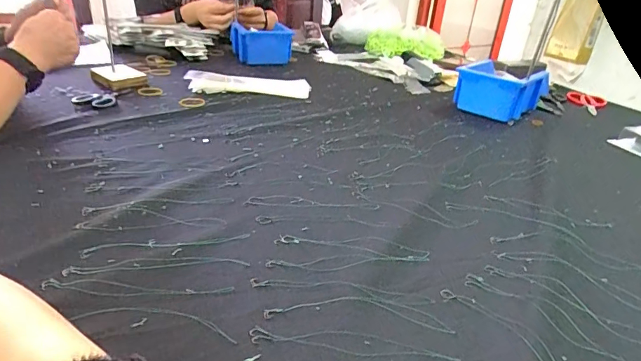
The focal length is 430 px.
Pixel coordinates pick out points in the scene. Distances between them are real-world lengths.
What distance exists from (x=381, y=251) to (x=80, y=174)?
36.5cm

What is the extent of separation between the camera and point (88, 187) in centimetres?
48.4

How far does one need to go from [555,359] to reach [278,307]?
20.9 cm

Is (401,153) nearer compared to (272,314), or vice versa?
(272,314)

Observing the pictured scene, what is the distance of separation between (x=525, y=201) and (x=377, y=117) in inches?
12.12

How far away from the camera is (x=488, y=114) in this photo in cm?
77.2

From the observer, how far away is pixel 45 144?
0.576m

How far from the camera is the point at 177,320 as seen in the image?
322 millimetres

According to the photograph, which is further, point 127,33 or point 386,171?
point 127,33

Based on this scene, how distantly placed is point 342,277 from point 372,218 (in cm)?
10.7

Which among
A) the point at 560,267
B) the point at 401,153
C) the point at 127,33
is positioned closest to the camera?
the point at 560,267

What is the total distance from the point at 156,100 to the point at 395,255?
537mm

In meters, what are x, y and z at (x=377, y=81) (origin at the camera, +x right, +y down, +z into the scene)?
(0.130, -0.226, 0.969)

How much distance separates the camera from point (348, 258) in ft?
1.316

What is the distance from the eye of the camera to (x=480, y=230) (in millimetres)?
459

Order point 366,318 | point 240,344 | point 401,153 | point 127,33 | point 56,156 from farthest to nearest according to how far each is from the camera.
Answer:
point 127,33 > point 401,153 > point 56,156 > point 366,318 > point 240,344

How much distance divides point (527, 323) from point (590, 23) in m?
1.812

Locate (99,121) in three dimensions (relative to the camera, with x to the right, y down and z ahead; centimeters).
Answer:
(-33.7, -9.0, 64.6)

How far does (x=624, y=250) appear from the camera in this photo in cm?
44.2

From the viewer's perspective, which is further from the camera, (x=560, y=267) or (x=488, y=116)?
(x=488, y=116)

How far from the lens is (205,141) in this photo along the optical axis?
61.7 cm

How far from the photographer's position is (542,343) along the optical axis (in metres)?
0.321

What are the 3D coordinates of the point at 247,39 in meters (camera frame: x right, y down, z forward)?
(-0.166, -0.318, 0.962)
